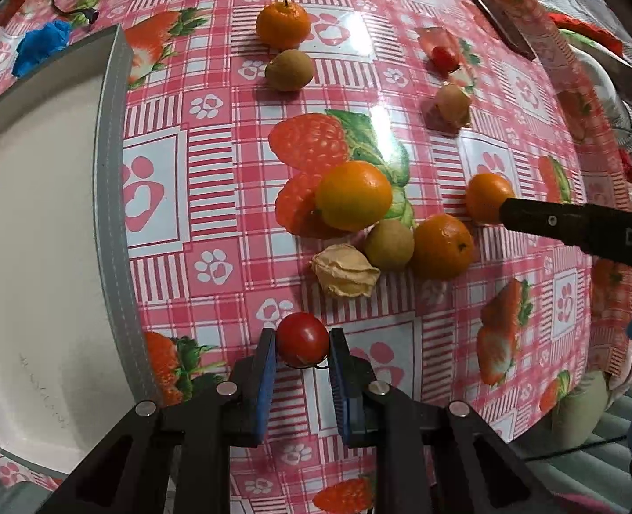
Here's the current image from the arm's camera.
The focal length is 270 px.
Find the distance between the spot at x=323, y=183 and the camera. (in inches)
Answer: 4.8
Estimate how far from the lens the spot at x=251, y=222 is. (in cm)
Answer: 13.4
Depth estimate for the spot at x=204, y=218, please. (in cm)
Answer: 12.9
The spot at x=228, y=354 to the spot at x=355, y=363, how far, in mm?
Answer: 72
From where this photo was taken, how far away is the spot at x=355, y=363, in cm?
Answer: 9.2
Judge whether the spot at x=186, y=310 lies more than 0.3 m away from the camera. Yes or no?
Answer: no
